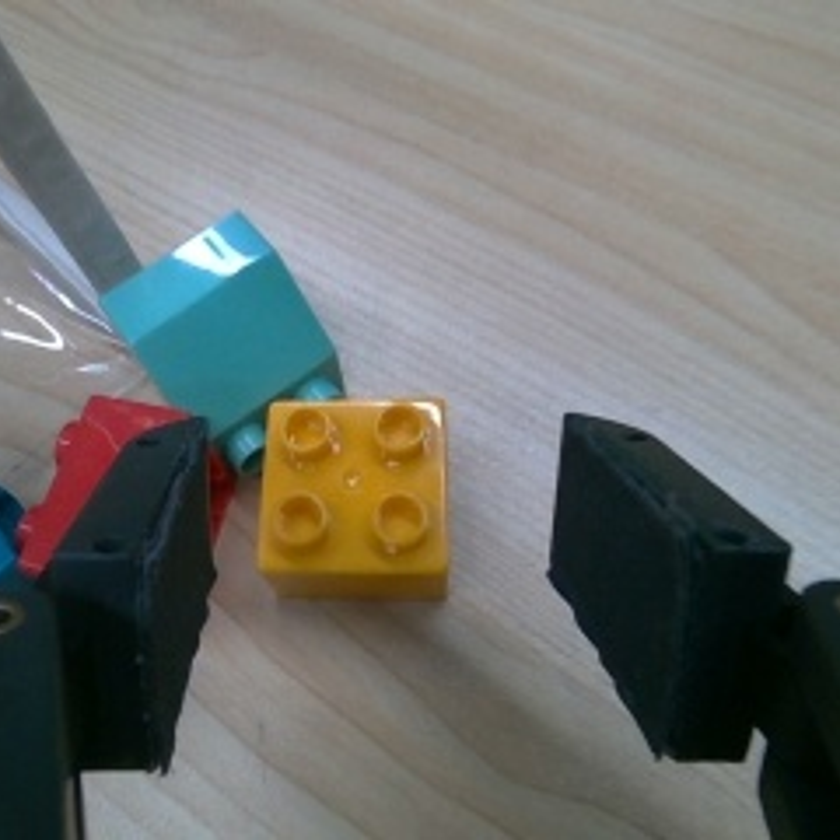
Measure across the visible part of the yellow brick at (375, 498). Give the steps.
Actual size ~ 3.1 cm
Edges: (260, 498), (446, 498)
Size in the image = 446 - 260 = 186 px
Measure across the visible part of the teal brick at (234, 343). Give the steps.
Actual size ~ 3.1 cm
Edges: (163, 395), (302, 294)
Size in the image = sqrt((302 - 163)**2 + (395 - 294)**2) = 172 px
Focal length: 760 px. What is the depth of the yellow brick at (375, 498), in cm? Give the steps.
Distance = focal length * actual size / size in the image = 760 * 3.1 / 186 = 12.7 cm
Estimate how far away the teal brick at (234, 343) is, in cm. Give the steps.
Distance = focal length * actual size / size in the image = 760 * 3.1 / 172 = 13.7 cm
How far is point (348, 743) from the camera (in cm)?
12.8
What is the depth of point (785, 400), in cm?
14.4
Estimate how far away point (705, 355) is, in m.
0.151
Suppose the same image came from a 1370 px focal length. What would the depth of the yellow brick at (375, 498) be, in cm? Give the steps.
Distance = focal length * actual size / size in the image = 1370 * 3.1 / 186 = 22.8 cm
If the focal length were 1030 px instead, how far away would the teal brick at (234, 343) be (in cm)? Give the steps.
Distance = focal length * actual size / size in the image = 1030 * 3.1 / 172 = 18.6 cm
